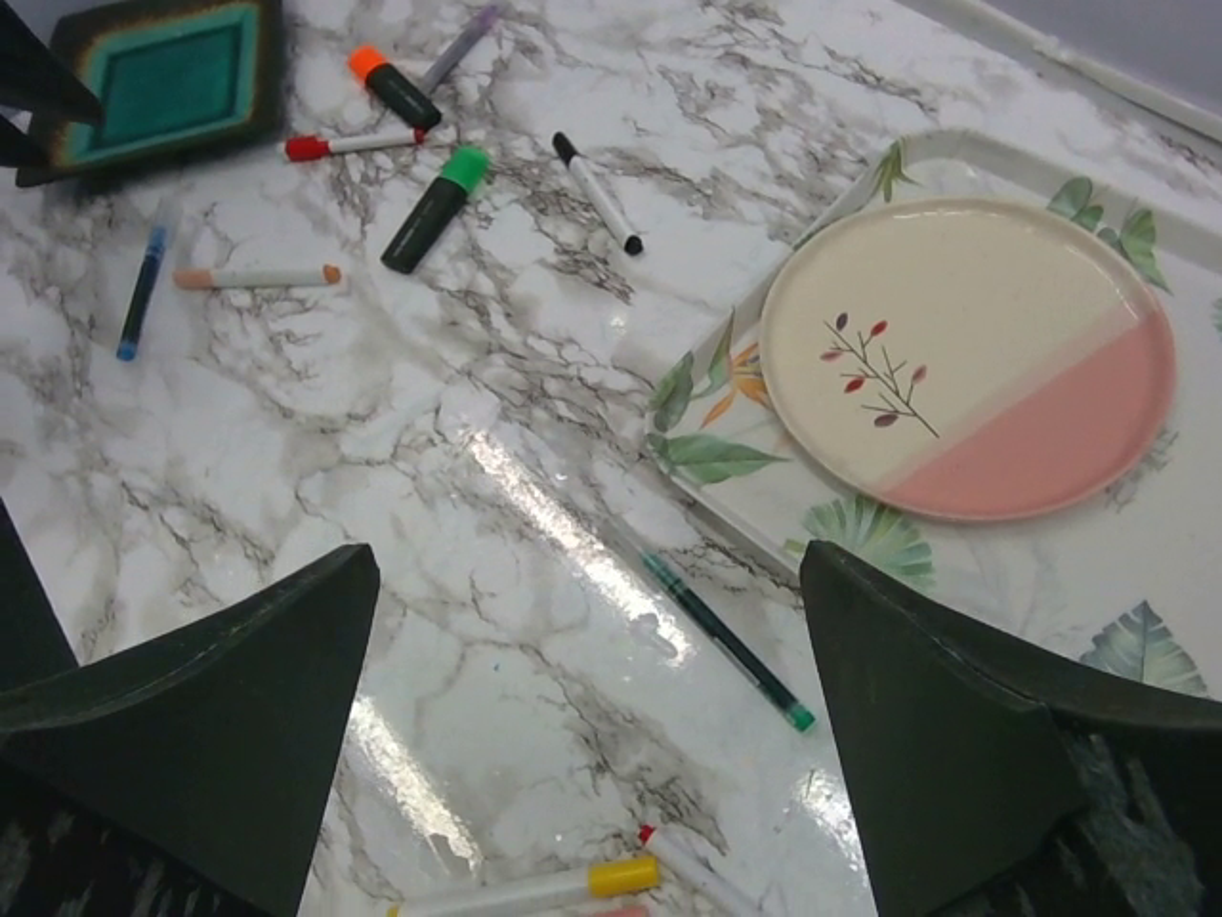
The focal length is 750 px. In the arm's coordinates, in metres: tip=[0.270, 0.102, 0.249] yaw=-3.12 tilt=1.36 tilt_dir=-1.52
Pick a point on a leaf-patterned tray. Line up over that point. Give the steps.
Leaf-patterned tray: pixel (1110, 581)
Spot straight below the gripper: (660, 732)
Offset right in the picture ≈ 0.216 m
Offset up in the picture ≈ 0.059 m
Picture right, in the arm's axes = (cos(yaw), sin(yaw)) = (cos(-3.12), sin(-3.12)) = (-1.000, -0.022)
Picture up, in the arm's axes = (-sin(yaw), cos(yaw)) = (0.022, -1.000)
Move = offset right × picture right + offset up × picture up = 0.216 × (-1.000, -0.022) + 0.059 × (0.022, -1.000) = (-0.215, -0.064) m
New position = tip + move = (0.270, 0.102) + (-0.215, -0.064) = (0.055, 0.038) m
Length of the move = √((-0.215)² + (-0.064)²) = 0.224 m
Already lined up (within 0.02 m)? 0.224 ≥ 0.02, so no
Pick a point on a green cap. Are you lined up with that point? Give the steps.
Green cap: pixel (464, 170)
Spot straight below the gripper: (660, 732)
Offset right in the picture ≈ -0.121 m
Offset up in the picture ≈ 0.370 m
Picture right, in the arm's axes = (cos(yaw), sin(yaw)) = (cos(-3.12), sin(-3.12)) = (-1.000, -0.022)
Picture up, in the arm's axes = (-sin(yaw), cos(yaw)) = (0.022, -1.000)
Move = offset right × picture right + offset up × picture up = -0.121 × (-1.000, -0.022) + 0.370 × (0.022, -1.000) = (0.129, -0.367) m
New position = tip + move = (0.270, 0.102) + (0.129, -0.367) = (0.399, -0.265) m
Length of the move = √(0.129² + (-0.367)²) = 0.389 m
Lined up (within 0.02 m)? 0.389 ≥ 0.02, so no
